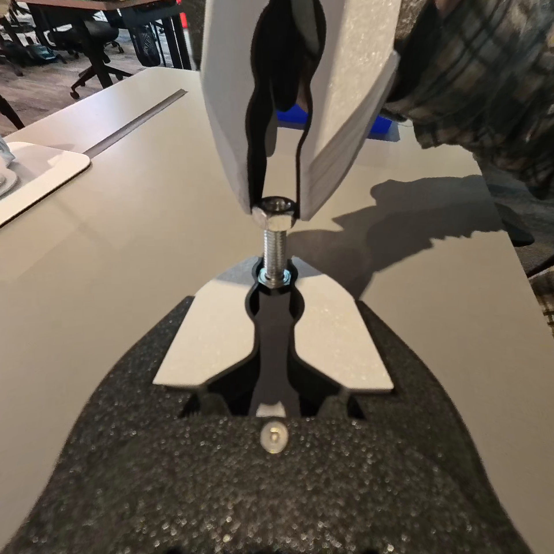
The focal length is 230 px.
(1) Is it the case that the nut near 274,281 is closer to the camera than the white board near 45,174?
Solution: Yep.
(2) How do the beige table near 150,239 and the silver bolt near 273,252 compare, which is closer to the camera?
Solution: The silver bolt.
(3) Determine whether pixel 501,247 is located at a distance greater than 7 inches from the camera.
Solution: Yep.
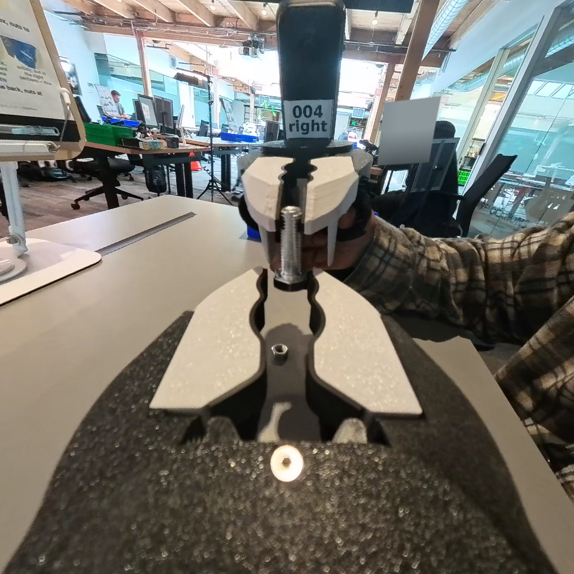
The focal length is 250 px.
(4) Is it the case that the grey table near 85,347 is closer to the camera than the plaid sleeve near 478,281?
Solution: Yep.
(5) How do the white base plate near 36,265 and the silver bolt near 289,245 compare, which is closer to the camera?
Solution: The silver bolt.
(6) Determine whether the small loose nut near 279,350 is located at a distance greater than 8 inches from the camera.
Solution: Yep.
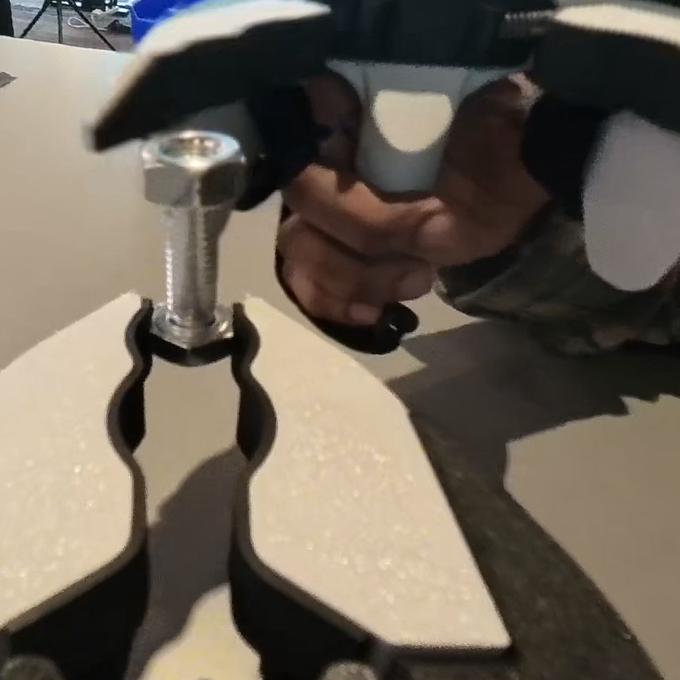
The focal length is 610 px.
(7) Is it the case that the bolt near 191,245 is closer to the camera than pixel 408,557?
Solution: Nope.
(8) How do pixel 87,430 and pixel 58,624 compare, which is closer to the camera?
Solution: Pixel 58,624.
(9) Determine whether pixel 212,23 is located at a distance greater than 7 inches from the camera.
Solution: Nope.
